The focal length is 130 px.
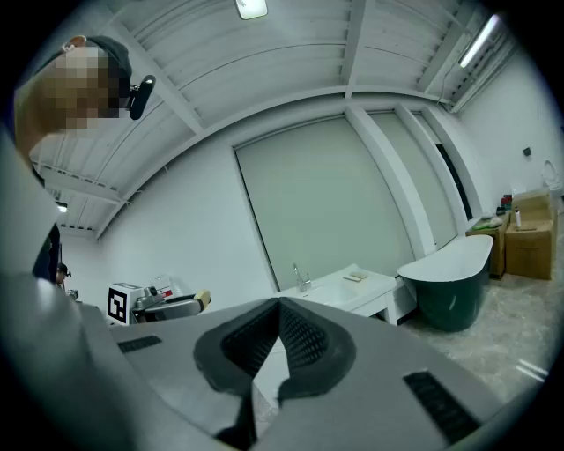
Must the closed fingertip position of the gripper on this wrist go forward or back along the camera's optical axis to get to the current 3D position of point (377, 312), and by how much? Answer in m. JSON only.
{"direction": "forward", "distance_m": 0.450}

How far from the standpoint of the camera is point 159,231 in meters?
1.267

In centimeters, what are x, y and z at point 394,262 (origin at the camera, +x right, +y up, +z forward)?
(115.8, -37.4, 111.7)

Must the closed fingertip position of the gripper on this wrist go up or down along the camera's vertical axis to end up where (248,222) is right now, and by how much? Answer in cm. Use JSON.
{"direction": "up", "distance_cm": 9.3}

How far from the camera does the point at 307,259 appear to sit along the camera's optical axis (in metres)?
1.207

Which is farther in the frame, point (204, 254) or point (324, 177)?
point (324, 177)

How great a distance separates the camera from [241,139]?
1.375m

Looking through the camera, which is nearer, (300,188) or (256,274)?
(256,274)

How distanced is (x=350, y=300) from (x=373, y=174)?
1.344 meters

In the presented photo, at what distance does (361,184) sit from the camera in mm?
1252

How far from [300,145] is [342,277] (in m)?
1.413

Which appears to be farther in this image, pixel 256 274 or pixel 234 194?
pixel 234 194

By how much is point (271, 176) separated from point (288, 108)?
88.5 cm

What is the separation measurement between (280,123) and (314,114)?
433 mm

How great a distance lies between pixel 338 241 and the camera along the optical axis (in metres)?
1.200

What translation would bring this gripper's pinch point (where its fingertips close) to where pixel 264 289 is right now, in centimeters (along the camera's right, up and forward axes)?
(-14.5, -47.8, 95.7)

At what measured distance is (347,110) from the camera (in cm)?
127.1

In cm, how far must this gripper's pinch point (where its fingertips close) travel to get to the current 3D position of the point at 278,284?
120.2

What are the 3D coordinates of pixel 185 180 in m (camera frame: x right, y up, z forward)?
(-1.130, 0.546, 1.298)

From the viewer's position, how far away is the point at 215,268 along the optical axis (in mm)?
1132

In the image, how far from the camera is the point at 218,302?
43.05 inches

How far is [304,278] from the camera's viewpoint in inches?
46.74

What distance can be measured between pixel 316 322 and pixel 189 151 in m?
2.032

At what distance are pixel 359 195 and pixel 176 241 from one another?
201.0 cm

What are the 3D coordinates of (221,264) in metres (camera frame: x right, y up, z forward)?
(-0.558, -0.346, 1.129)
